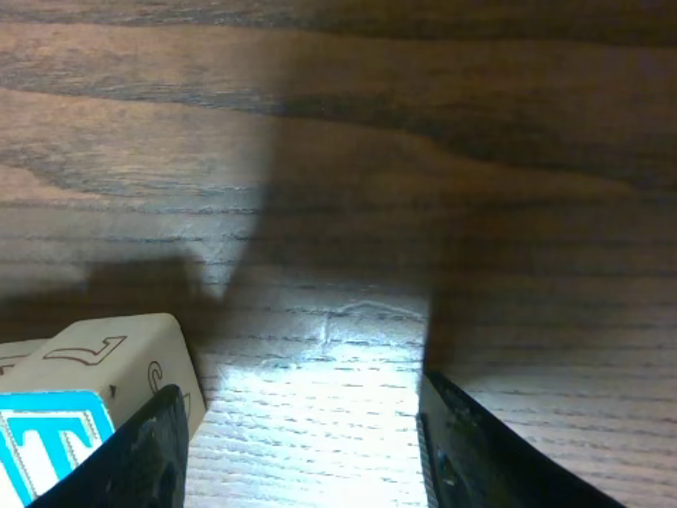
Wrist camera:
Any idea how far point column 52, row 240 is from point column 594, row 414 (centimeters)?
Roughly 12.5 cm.
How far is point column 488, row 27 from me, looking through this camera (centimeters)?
Roughly 7.8 cm.
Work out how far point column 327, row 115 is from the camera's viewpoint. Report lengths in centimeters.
It's about 8.5 cm away.
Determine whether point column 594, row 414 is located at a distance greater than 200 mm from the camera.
No
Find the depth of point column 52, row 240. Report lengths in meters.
About 0.101 m from the camera.
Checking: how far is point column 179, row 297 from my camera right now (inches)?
The depth is 4.0 in.
